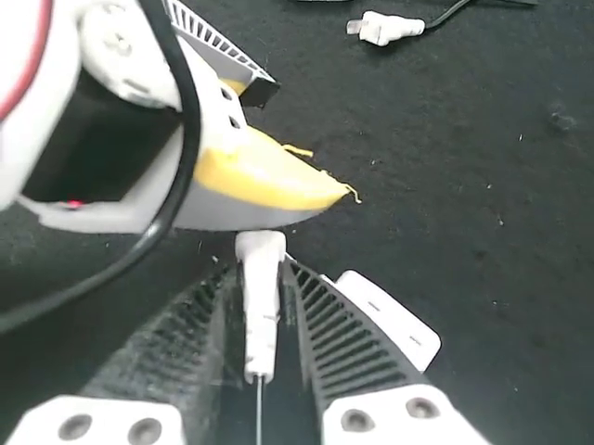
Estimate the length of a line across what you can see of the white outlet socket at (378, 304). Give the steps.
Real span ≈ 5.0 cm
Opposite edges: (344, 272), (434, 358)
Span in the image = √((434 - 344)² + (358 - 272)²) = 124 px
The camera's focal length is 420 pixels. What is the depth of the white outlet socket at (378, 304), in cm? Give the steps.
Depth = focal length · real span / span in the image = 420 · 5.0 / 124 = 16.9 cm
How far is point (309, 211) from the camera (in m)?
0.12
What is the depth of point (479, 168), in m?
0.23
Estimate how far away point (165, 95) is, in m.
0.08
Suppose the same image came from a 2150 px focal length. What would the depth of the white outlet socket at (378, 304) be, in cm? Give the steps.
Depth = focal length · real span / span in the image = 2150 · 5.0 / 124 = 86.7 cm
